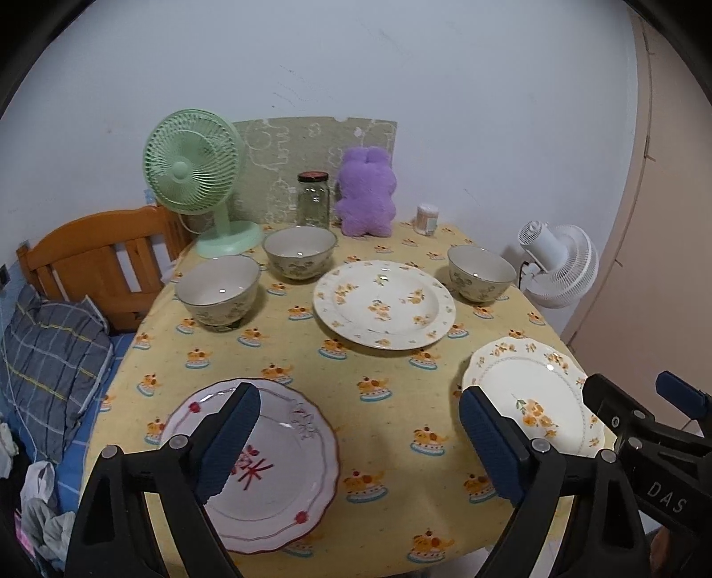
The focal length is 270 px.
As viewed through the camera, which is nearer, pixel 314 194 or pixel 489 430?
pixel 489 430

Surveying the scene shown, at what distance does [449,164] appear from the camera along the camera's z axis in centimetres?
64.4

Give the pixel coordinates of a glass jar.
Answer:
[313, 200]

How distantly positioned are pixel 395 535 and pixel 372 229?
582 mm

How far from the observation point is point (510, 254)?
2.811 feet

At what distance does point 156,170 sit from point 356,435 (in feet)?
1.79

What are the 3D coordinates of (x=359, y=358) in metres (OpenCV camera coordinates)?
(0.000, 0.060, 0.342)

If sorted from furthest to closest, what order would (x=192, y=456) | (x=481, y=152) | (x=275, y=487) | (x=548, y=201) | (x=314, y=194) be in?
(x=548, y=201) → (x=481, y=152) → (x=314, y=194) → (x=275, y=487) → (x=192, y=456)

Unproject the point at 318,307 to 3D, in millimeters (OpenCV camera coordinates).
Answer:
(-54, -4, 363)

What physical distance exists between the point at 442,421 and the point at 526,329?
0.816ft

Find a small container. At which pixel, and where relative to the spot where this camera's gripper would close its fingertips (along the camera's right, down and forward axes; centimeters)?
(426, 218), offset (16.8, -26.2, 50.7)

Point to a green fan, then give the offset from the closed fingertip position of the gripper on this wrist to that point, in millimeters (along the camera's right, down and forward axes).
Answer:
(196,178), offset (-285, -267, 245)

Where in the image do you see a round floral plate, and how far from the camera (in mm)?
(382, 302), 426 mm

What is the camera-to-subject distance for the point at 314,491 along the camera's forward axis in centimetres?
19.0

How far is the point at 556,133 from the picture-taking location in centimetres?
57.4

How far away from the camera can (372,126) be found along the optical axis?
0.56 metres

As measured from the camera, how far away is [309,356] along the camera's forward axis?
0.34m

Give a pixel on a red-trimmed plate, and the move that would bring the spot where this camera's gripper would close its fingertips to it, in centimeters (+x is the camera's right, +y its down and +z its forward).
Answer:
[276,467], offset (-7.8, 11.2, 8.8)

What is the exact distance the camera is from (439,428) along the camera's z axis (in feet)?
0.88

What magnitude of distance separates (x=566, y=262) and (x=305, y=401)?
80.2cm

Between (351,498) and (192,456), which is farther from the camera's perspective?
(351,498)

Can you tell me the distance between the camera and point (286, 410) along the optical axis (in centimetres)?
25.1

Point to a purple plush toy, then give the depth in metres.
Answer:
[365,191], 0.571 metres
